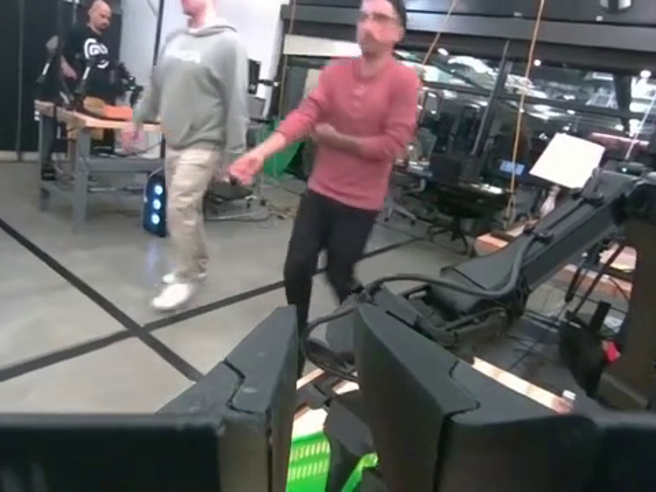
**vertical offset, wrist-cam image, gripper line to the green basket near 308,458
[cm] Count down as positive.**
33.7

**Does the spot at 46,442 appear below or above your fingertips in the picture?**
below

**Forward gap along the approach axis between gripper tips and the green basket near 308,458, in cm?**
29.3

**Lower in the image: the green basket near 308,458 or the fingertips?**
the green basket near 308,458

